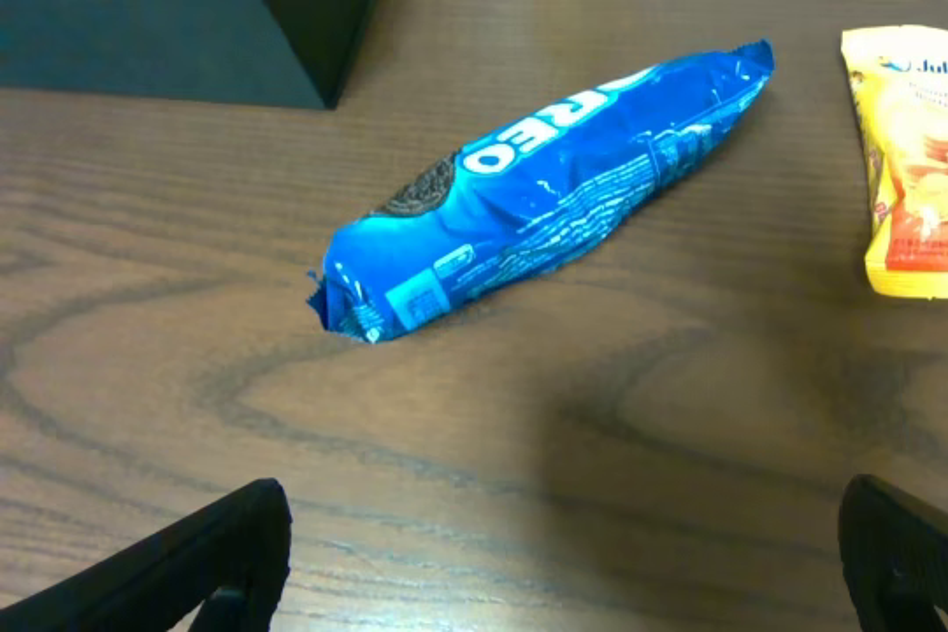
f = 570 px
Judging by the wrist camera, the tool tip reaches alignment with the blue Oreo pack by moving up.
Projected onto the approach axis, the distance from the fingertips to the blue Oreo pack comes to 12 cm.
